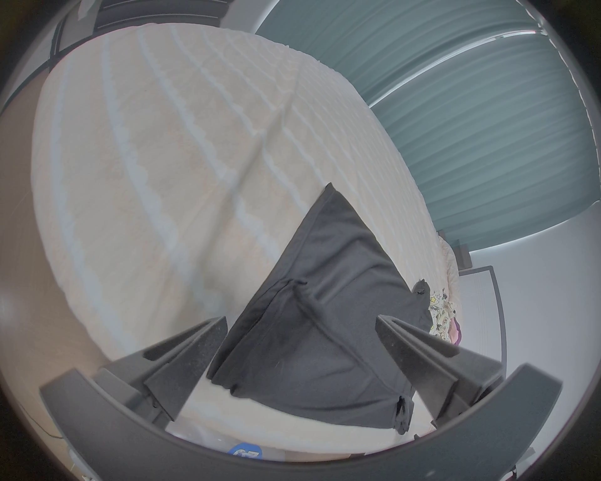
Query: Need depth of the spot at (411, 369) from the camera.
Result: 0.052 meters.
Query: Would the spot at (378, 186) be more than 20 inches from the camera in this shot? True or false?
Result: False.
